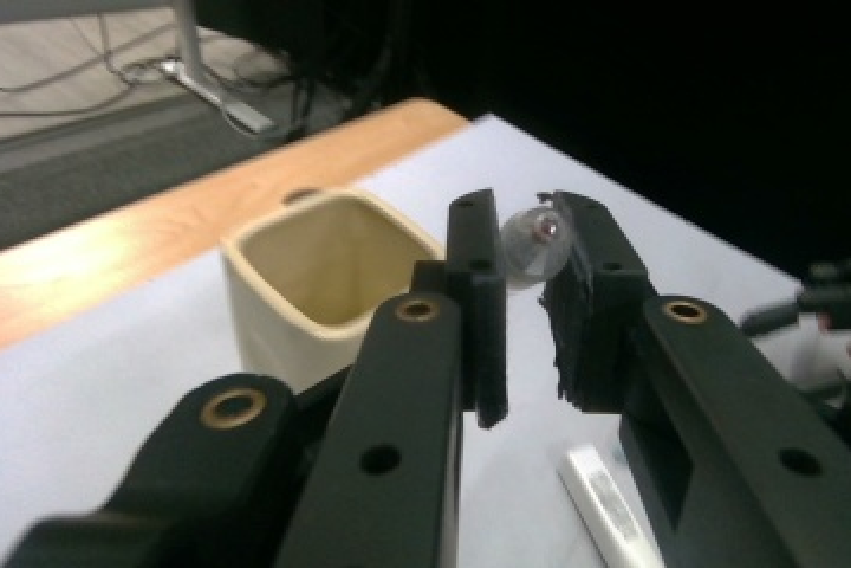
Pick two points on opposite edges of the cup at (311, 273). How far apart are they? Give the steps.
Actual span ≈ 10.0 cm
Edges: (241, 357), (374, 199)
Span in the image = sqrt((374 - 241)^2 + (357 - 199)^2) = 207 px
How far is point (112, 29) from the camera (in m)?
1.850
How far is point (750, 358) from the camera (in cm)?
6.9
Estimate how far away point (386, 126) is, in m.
0.556
